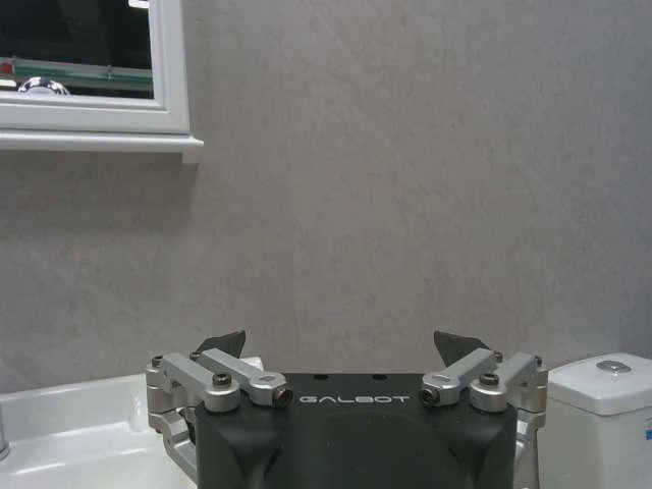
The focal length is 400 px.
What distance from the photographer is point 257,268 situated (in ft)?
2.429

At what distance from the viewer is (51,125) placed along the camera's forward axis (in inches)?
21.02

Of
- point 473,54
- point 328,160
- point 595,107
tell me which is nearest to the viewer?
point 328,160

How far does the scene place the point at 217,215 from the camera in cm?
71.6

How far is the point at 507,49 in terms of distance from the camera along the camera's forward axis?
935mm

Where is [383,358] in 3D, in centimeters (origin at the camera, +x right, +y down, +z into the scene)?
(13.4, 22.8, 82.8)

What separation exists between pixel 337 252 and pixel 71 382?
510 mm

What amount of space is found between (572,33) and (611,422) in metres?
0.934

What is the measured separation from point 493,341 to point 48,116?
950 millimetres

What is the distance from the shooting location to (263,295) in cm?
74.5

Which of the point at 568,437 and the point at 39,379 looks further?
the point at 568,437

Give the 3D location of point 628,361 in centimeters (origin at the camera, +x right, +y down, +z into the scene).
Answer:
(76.5, 27.7, 96.8)

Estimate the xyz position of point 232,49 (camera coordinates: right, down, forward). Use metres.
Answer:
(-0.159, -0.367, 0.722)

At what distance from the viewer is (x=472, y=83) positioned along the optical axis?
0.901m

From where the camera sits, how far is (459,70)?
889mm

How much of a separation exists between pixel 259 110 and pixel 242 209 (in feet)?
0.619

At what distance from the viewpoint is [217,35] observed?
28.06 inches

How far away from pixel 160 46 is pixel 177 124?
11.7cm

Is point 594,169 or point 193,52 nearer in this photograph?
point 193,52

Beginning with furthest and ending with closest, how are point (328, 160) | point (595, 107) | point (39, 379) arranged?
point (595, 107), point (328, 160), point (39, 379)

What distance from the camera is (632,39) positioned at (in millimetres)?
1073

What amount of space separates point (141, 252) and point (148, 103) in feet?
0.803

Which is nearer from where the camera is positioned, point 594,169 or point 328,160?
point 328,160
